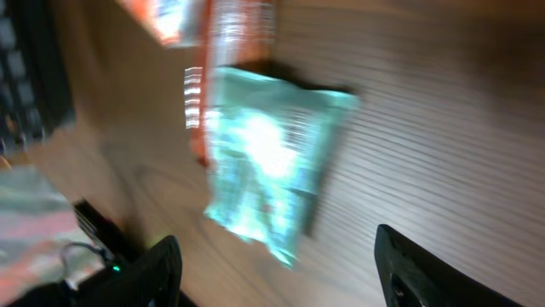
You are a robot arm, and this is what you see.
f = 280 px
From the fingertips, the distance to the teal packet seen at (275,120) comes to 8.6 centimeters.
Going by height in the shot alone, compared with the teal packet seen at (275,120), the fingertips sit lower.
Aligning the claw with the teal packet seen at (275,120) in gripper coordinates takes 0.3 centimeters right and 2.1 centimeters up.
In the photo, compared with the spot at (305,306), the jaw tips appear higher.
